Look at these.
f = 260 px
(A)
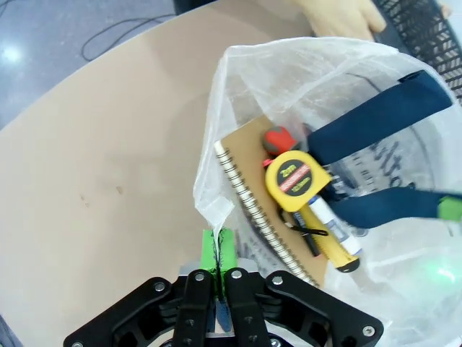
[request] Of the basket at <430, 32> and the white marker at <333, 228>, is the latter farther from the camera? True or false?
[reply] false
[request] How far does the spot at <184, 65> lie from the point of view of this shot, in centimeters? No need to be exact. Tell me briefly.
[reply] The depth at the spot at <184, 65> is 34 cm.
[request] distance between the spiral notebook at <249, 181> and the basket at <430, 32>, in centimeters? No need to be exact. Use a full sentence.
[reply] The Euclidean distance from the spiral notebook at <249, 181> to the basket at <430, 32> measures 43 cm.
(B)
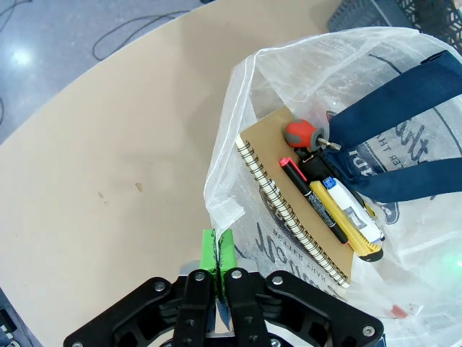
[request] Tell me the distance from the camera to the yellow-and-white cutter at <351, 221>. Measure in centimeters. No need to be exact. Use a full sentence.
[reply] Looking through the camera, the yellow-and-white cutter at <351, 221> is about 27 cm away.
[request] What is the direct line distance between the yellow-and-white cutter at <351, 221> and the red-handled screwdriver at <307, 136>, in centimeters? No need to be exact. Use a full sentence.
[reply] The actual distance between the yellow-and-white cutter at <351, 221> and the red-handled screwdriver at <307, 136> is close to 11 cm.
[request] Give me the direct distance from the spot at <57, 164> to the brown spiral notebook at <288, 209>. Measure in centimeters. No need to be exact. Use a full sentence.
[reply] The Euclidean distance from the spot at <57, 164> to the brown spiral notebook at <288, 209> measures 33 cm.
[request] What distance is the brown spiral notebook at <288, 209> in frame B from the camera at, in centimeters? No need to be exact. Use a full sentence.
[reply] In camera coordinates, the brown spiral notebook at <288, 209> in frame B has a depth of 24 cm.
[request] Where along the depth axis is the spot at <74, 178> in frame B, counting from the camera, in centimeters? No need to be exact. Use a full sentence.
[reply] The distance between the camera and the spot at <74, 178> in frame B comes out to 33 cm.
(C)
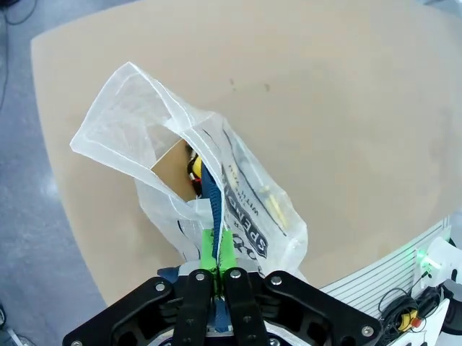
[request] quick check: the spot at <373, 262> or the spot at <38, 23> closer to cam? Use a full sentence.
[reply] Of the two, the spot at <373, 262> and the spot at <38, 23>, the one nearest the camera is the spot at <373, 262>.
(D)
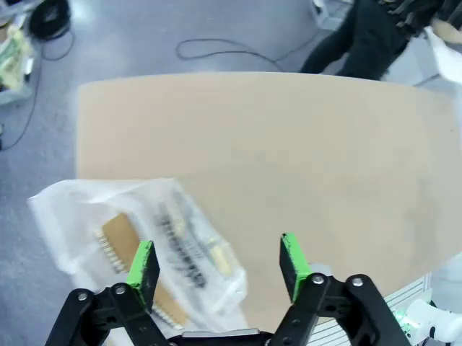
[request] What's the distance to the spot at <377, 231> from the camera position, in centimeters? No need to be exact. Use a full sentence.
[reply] The distance between the lens and the spot at <377, 231> is 58 cm.
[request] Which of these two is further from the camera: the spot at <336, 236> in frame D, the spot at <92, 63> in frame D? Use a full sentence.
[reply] In terms of distance to the camera, between the spot at <336, 236> in frame D and the spot at <92, 63> in frame D the larger belongs to the spot at <92, 63> in frame D.
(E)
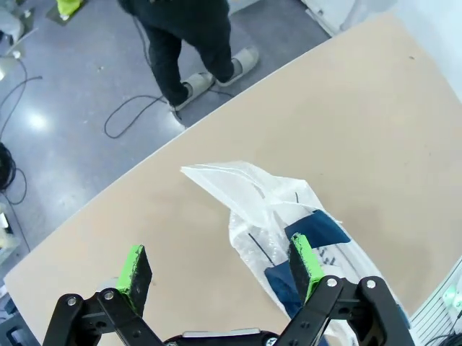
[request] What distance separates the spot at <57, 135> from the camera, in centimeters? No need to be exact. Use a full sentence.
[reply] The spot at <57, 135> has a depth from the camera of 139 cm.
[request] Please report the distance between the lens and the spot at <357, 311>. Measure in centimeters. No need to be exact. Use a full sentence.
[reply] From the lens, the spot at <357, 311> is about 9 cm away.
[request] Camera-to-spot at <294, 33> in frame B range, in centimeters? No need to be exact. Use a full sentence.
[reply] The camera is separated from the spot at <294, 33> in frame B by 35 cm.
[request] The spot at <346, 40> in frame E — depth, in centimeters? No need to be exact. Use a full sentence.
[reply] The spot at <346, 40> in frame E has a depth from the camera of 48 cm.
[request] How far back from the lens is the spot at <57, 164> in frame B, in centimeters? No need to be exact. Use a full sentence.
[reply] The camera sees the spot at <57, 164> in frame B at a depth of 33 cm.
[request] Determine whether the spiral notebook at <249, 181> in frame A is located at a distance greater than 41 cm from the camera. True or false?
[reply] false
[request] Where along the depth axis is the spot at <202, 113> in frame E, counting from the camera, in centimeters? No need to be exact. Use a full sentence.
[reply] The spot at <202, 113> in frame E appears at a camera distance of 140 cm.
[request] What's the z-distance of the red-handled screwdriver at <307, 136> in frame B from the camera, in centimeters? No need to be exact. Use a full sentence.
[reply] By my estimate, the red-handled screwdriver at <307, 136> in frame B is 26 cm from the camera.
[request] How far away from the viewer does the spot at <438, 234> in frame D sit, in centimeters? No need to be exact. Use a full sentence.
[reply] The camera sees the spot at <438, 234> in frame D at a depth of 63 cm.
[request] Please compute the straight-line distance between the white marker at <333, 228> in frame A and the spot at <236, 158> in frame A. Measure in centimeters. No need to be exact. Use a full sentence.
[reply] Taking depth into account, the white marker at <333, 228> in frame A and the spot at <236, 158> in frame A are 13 cm apart.
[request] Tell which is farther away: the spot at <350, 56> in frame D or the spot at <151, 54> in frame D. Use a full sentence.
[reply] When the spot at <350, 56> in frame D and the spot at <151, 54> in frame D are compared by camera distance, the farther is the spot at <151, 54> in frame D.
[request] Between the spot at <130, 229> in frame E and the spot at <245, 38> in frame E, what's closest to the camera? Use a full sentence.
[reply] For the spot at <130, 229> in frame E versus the spot at <245, 38> in frame E, closer to the camera is the spot at <130, 229> in frame E.
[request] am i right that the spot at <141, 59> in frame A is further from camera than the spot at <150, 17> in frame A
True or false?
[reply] false
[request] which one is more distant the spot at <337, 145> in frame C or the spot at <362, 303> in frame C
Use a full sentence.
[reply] In terms of distance to the camera, between the spot at <337, 145> in frame C and the spot at <362, 303> in frame C the larger belongs to the spot at <362, 303> in frame C.
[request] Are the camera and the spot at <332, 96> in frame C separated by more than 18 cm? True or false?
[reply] true
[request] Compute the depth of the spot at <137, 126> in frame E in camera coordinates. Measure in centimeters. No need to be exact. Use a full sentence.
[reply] Relative to the camera, the spot at <137, 126> in frame E sits at a depth of 139 cm.
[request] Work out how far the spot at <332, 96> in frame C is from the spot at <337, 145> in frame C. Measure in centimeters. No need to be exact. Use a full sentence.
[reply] The estimated distance from the spot at <337, 145> in frame C to the spot at <332, 96> in frame C is 9 cm.
